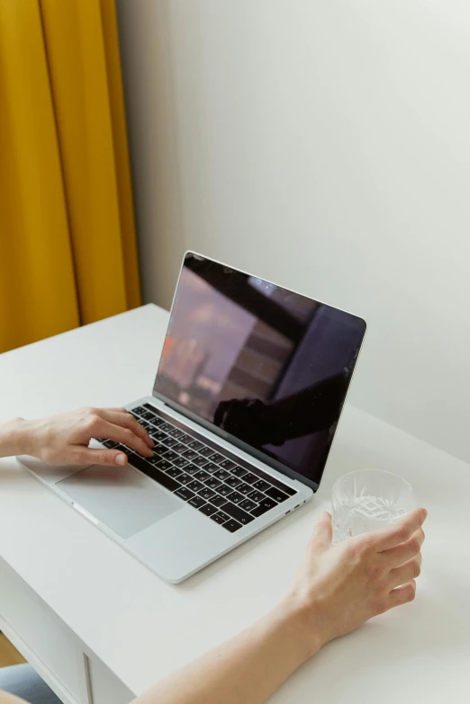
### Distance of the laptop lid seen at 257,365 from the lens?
4.2 feet

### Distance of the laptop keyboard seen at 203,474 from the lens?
4.1 feet

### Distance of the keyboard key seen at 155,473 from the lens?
4.1 feet

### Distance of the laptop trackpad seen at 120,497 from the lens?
4.0 feet

